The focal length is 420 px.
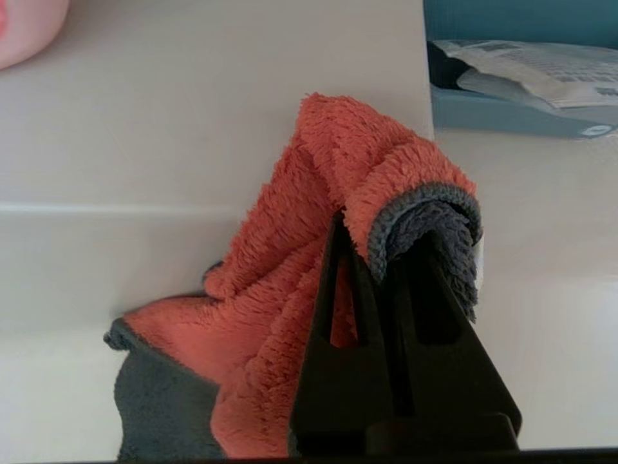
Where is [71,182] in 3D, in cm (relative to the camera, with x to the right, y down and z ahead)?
(-6.4, -1.3, 11.7)

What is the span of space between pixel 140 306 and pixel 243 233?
0.068 metres

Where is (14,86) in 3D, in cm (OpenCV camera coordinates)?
(-8.0, -3.9, 11.9)

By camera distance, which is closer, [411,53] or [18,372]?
[411,53]

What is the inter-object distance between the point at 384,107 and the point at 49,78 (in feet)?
0.317

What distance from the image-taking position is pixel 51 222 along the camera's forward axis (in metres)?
0.123

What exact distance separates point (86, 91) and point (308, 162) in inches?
2.55

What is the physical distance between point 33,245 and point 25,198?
0.080 feet

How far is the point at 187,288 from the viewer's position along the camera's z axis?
15.7cm

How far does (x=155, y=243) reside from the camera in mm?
135

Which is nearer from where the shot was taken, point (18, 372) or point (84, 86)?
point (84, 86)

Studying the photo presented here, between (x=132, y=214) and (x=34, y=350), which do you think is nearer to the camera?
(x=132, y=214)

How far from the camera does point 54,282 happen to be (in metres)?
0.154

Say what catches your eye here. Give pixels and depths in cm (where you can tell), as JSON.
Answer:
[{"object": "wrapper", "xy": [546, 71]}, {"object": "towel", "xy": [289, 258], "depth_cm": 12.8}]

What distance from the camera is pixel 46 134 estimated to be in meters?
0.118

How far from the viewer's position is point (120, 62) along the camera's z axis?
0.123m

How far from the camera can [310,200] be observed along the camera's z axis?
4.83 inches

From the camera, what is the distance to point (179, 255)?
0.140 m
